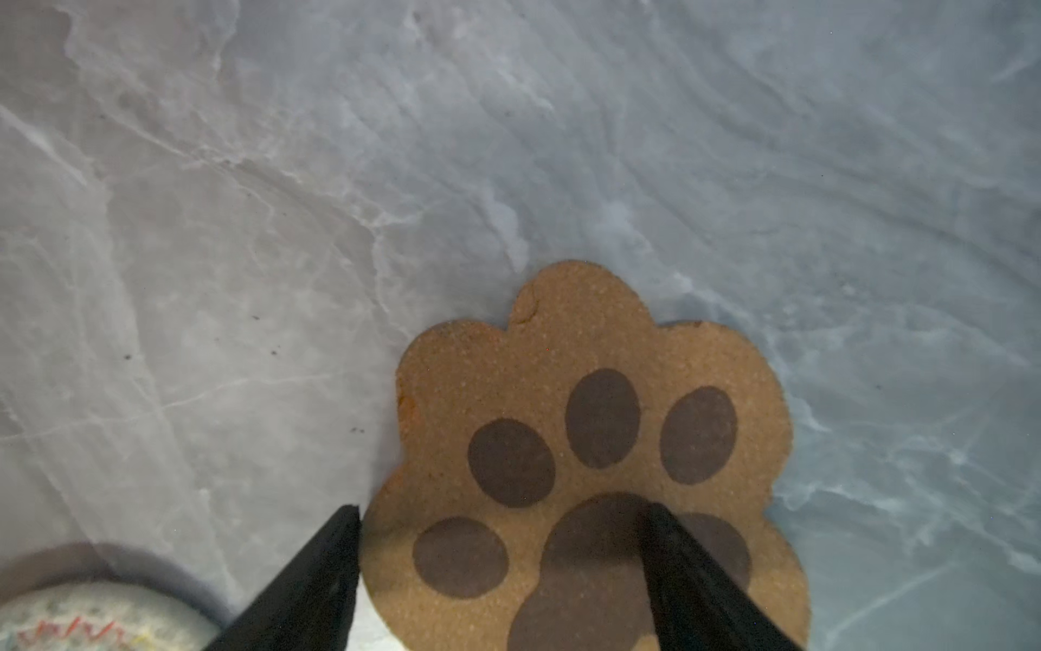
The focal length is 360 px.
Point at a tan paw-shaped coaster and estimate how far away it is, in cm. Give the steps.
Location: (580, 414)
Edges: (404, 456), (786, 456)
Apparent size = 786 - 404 = 382 px
Real size ≈ 10.3 cm
Depth = focal length × real size / apparent size = 360 × 10.3 / 382 = 9.7 cm
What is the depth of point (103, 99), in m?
0.107
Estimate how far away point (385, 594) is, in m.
0.096
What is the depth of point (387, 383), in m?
0.105
